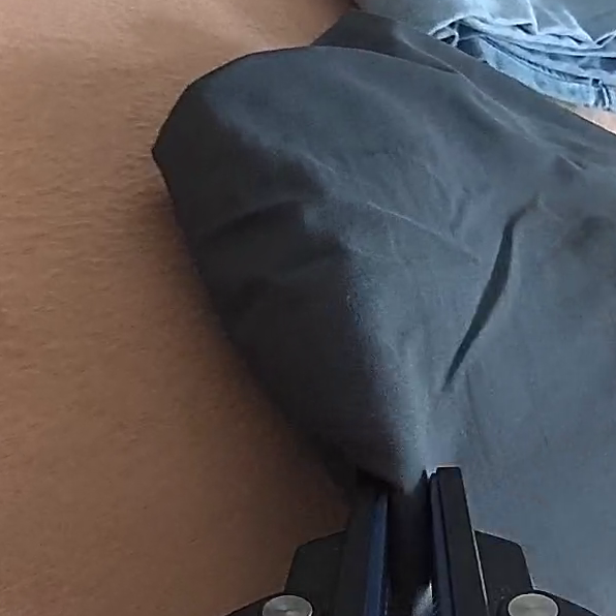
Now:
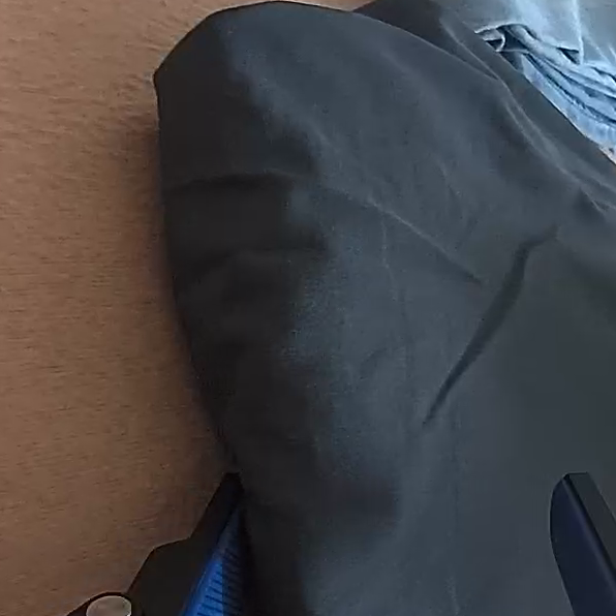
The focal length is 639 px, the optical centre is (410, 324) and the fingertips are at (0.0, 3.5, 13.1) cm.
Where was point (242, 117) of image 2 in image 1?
[241, 162]
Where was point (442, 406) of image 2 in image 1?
[457, 376]
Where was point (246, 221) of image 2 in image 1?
[269, 249]
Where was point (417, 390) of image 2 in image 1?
[435, 363]
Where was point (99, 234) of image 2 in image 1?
[135, 304]
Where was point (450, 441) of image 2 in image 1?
[468, 405]
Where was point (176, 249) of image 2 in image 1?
[215, 290]
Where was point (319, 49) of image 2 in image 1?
[291, 88]
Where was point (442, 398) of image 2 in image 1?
[456, 368]
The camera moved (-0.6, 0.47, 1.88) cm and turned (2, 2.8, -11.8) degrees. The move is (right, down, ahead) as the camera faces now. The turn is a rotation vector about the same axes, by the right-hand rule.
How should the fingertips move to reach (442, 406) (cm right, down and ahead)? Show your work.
In image 1: (457, 376)
Lens distortion: small
Without the rotation = (457, 376) rotated by (-2, -2.8, 11.8) degrees = (412, 404)
Shift in x = 412 - 442 = -30 px
Pixels from centre = 412 - 410 = 2 px
Depth = (focal length · move right - pixels from centre · move ahead) / shift = (639 · (-0.6) - 2 · 1.88) / (-30) = (-383.4 - 3.76) / (-30) = -387.16 / (-30) = 12.9 cm
Right of the camera = (x - centre x) · depth / focal length = (442 - 410) · 12.9 / 639 = 0.6 cm
Down from the camera = (y - centre y) · depth / focal length = (406 - 324) · 12.9 / 639 = 1.7 cm
Offset = (right, down, depth) - fingertips = (0.6, 1.7, 12.9) - (0.0, 3.5, 13.1) = (0.6, -1.8, -0.2) cm
Between the fingers? maybe
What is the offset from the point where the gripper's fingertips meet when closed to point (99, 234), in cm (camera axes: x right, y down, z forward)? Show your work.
In image 1: (135, 304)
Lens distortion: too large to triangulate
Depth by eye ≈ 11.7 cm
Right of the camera ≈ -6.3 cm
Down from the camera ≈ -1.8 cm
Offset = (right, down, depth) - fingertips = (-6.3, -1.8, 11.7) - (0.0, 3.5, 13.1) = (-6.3, -5.3, -1.4) cm
Between the fingers? no
